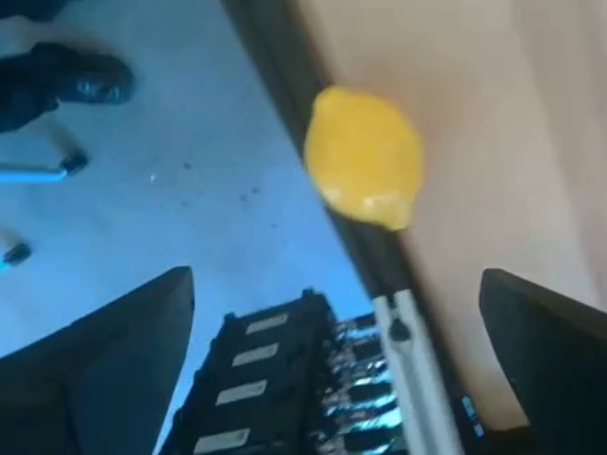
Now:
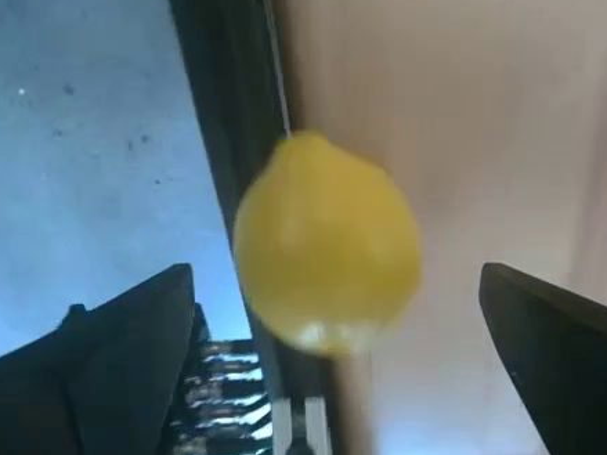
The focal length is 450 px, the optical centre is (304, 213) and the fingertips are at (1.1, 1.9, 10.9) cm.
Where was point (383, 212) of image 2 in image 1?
[388, 125]
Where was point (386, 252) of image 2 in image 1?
[395, 147]
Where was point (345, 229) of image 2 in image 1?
[367, 140]
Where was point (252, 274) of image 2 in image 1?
[322, 179]
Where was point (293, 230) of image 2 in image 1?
[335, 147]
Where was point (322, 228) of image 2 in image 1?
[352, 141]
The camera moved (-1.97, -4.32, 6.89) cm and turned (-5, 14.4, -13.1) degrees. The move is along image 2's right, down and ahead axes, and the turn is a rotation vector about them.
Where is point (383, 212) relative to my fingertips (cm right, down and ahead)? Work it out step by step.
Same point in image 1: (388, 125)
Lens distortion: small
Corrected for the turn = (388, 125) rotated by (5, -14.4, 13.1) degrees = (298, 94)
Shift in y = 94 − 212 = -118 px
Pixels from centre = 94 − 213 = -119 px
Depth = (focal length × move down − pixels from centre × move ahead) / shift = (450 × (-4.32) − (-119) × 6.89) / (-118) = (-1944 − (-819.91)) / (-118) = -1124.09 / (-118) = 9.5 cm
Right of the camera = (x − centre x) × depth / focal length = (383 − 304) × 9.5 / 450 = 1.7 cm
Down from the camera = (y − centre y) × depth / focal length = (212 − 213) × 9.5 / 450 = 0.0 cm
Offset = (right, down, depth) − fingertips = (1.7, 0.0, 9.5) − (1.1, 1.9, 10.9) = (0.6, -1.9, -1.4) cm
Would the fingertips close on that exact spot? no
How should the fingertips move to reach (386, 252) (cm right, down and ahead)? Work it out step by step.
Same point in image 1: (395, 147)
Lens distortion: small
Corrected for the turn = (395, 147) rotated by (5, -14.4, 13.1) degrees = (299, 118)
Shift in y = 118 − 252 = -134 px
Pixels from centre = 118 − 213 = -95 px
Depth = (focal length × move down − pixels from centre × move ahead) / shift = (450 × (-4.32) − (-95) × 6.89) / (-134) = (-1944 − (-654.55)) / (-134) = -1289.45 / (-134) = 9.6 cm
Right of the camera = (x − centre x) × depth / focal length = (386 − 304) × 9.6 / 450 = 1.7 cm
Down from the camera = (y − centre y) × depth / focal length = (252 − 213) × 9.6 / 450 = 0.8 cm
Offset = (right, down, depth) − fingertips = (1.7, 0.8, 9.6) − (1.1, 1.9, 10.9) = (0.6, -1.1, -1.3) cm
Would the fingertips close on that exact spot? maybe
